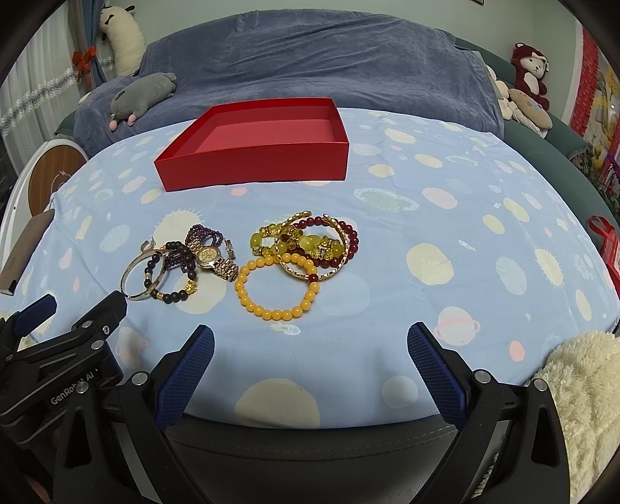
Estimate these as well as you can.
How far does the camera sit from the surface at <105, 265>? Approximately 194 mm.
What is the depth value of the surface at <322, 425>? Depth: 120 mm.
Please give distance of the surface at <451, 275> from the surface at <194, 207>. Just about 273 mm.
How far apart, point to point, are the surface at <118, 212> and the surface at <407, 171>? Close to 406 mm.
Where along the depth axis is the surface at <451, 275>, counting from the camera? That's 187 mm.
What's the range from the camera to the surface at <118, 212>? It's roughly 251 mm from the lens.
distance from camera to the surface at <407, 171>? It's roughly 293 mm from the lens.
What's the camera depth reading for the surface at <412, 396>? About 127 mm from the camera.
